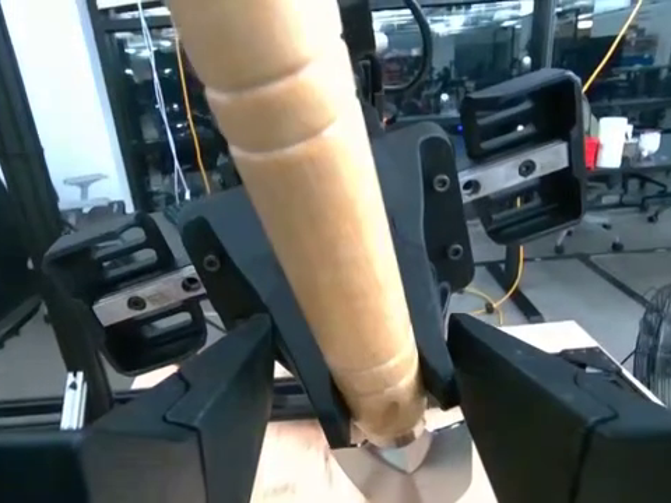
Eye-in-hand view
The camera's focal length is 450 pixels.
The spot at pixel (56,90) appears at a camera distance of 118.4 inches.
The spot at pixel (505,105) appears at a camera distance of 5.9 inches.
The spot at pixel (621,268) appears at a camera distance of 116.7 inches.
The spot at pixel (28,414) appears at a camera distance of 25.9 inches.
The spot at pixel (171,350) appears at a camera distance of 6.6 inches.
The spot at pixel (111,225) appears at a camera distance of 5.8 inches.
